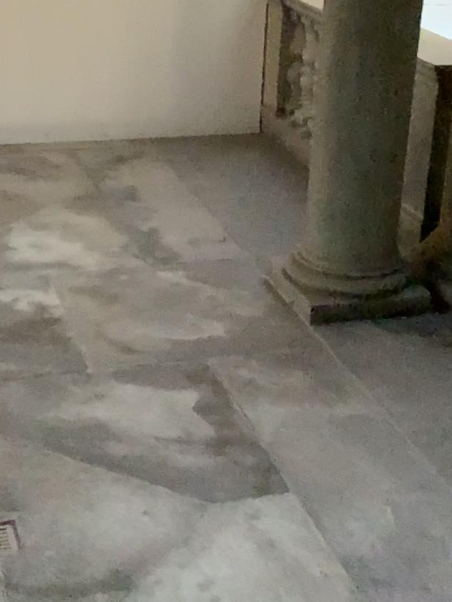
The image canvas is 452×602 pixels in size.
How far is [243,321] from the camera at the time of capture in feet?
16.3

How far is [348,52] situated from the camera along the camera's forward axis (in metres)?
4.69

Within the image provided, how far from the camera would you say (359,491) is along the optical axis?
12.6ft

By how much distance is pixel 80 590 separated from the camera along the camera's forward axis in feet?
10.9

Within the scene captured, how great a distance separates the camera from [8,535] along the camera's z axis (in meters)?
3.54

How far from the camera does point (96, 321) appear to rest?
4.87m
